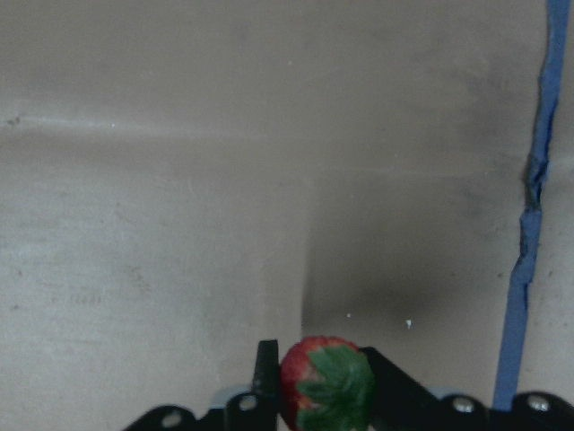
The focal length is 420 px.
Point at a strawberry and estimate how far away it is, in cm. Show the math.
Position in the image: (327, 379)
Opposite edges: (281, 383), (374, 383)
Size in the image = 374 - 281 = 93 px
Real size: about 2.9 cm
Distance = focal length * real size / size in the image = 420 * 2.9 / 93 = 13.1 cm
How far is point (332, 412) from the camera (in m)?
0.121
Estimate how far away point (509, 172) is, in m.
0.175
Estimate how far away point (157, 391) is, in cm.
18.1
